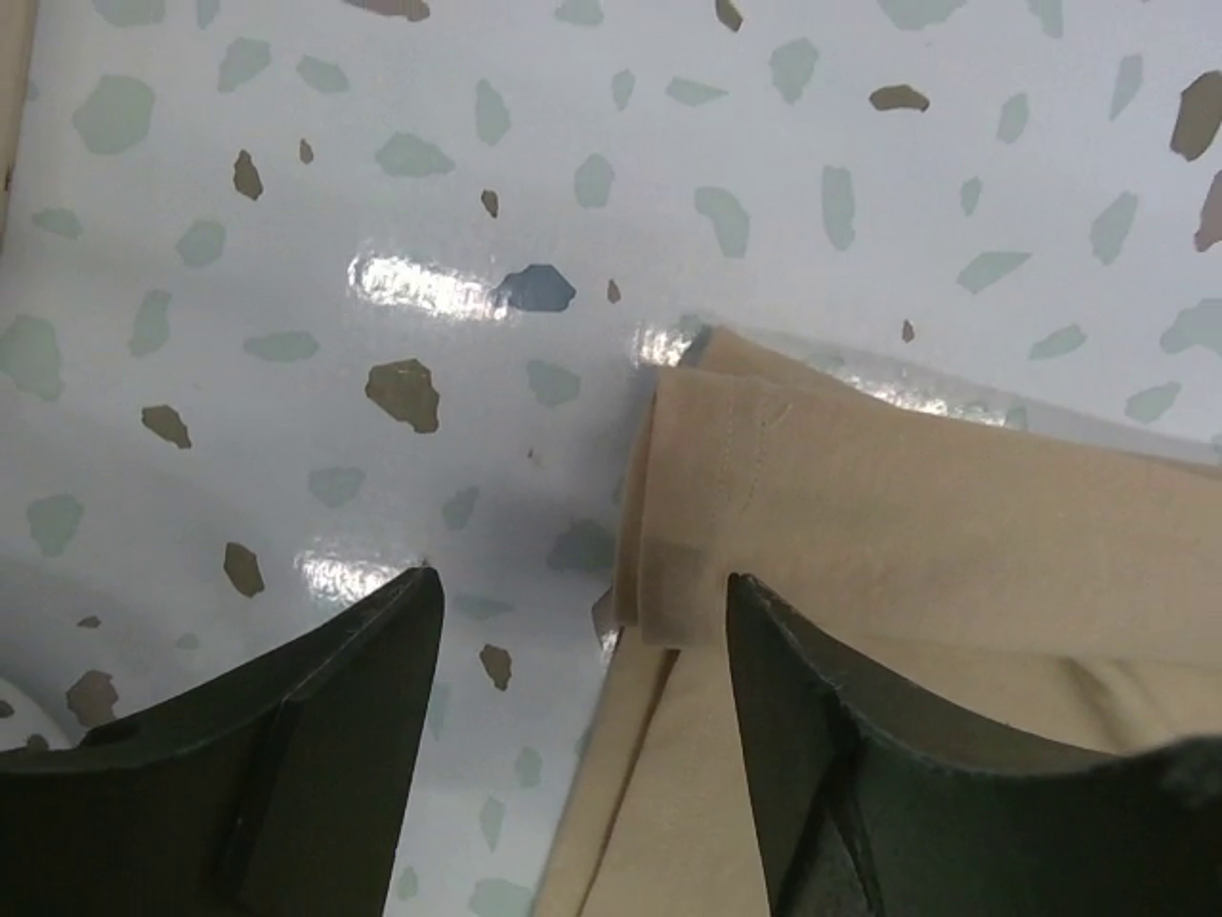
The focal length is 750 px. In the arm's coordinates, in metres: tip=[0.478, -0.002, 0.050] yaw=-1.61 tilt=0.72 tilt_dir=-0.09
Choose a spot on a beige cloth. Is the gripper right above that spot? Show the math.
Beige cloth: at (1024, 574)
Going straight down, the gripper lands at: (580, 547)
Offset right in the picture ≈ 0.105 m
Offset up in the picture ≈ -0.004 m
Picture right, in the arm's axes = (cos(yaw), sin(yaw)) = (cos(-1.61), sin(-1.61)) = (-0.039, -0.999)
Picture up, in the arm's axes = (-sin(yaw), cos(yaw)) = (0.999, -0.039)
Move = offset right * picture right + offset up * picture up = 0.105 * (-0.039, -0.999) + (-0.004) * (0.999, -0.039) = (-0.008, -0.105) m
Goal = tip + move = (0.478, -0.002) + (-0.008, -0.105) = (0.470, -0.107) m
Length of the move = sqrt((-0.008)^2 + (-0.105)^2) = 0.105 m
Lined up (within 0.02 m)? 0.105 >= 0.02, so no
